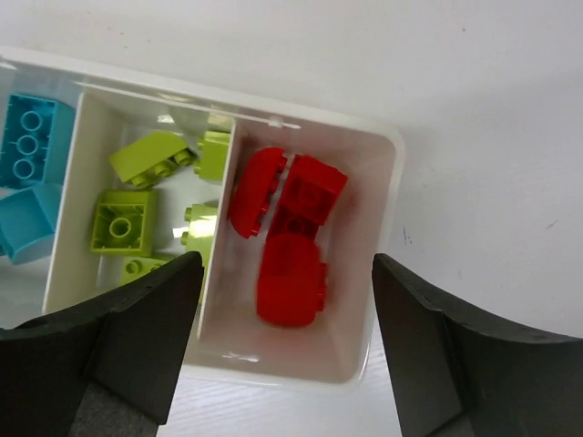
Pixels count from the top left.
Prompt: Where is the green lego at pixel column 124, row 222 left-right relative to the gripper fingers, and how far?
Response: 0.107 m to the left

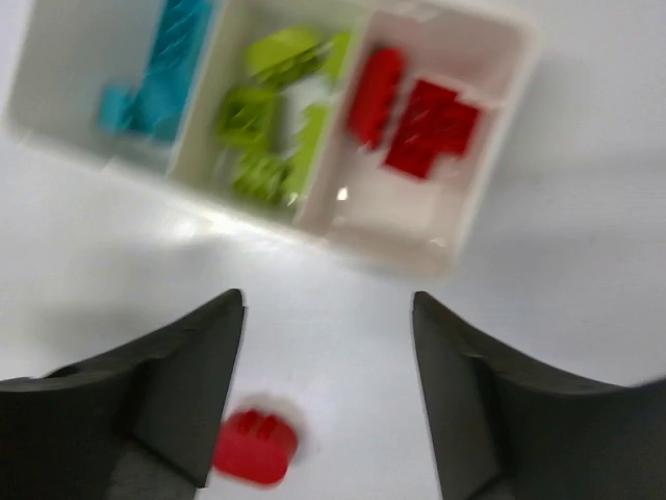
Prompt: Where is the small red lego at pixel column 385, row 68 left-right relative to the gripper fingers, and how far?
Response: 0.032 m to the right

